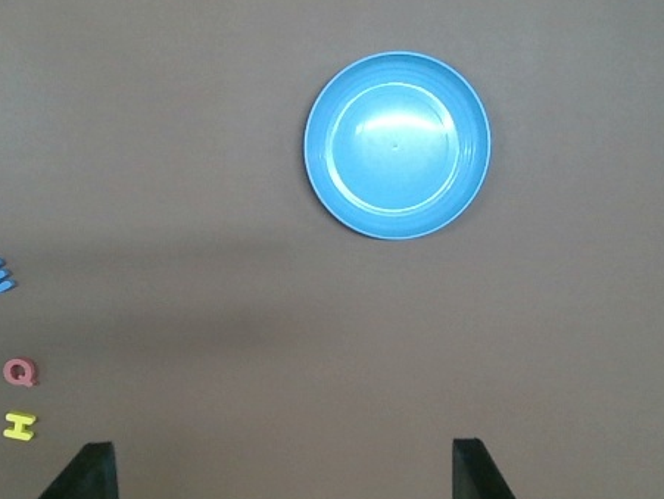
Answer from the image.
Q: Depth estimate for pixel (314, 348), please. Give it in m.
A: About 0.657 m.
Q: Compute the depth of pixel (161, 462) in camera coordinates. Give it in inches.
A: About 26.7 in.
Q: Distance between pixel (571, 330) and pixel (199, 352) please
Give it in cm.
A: About 42.8 cm.
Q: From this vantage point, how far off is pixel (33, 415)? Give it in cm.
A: About 66.8 cm.
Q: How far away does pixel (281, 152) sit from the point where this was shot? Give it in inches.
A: About 24.4 in.
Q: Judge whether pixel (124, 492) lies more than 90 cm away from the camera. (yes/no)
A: No.
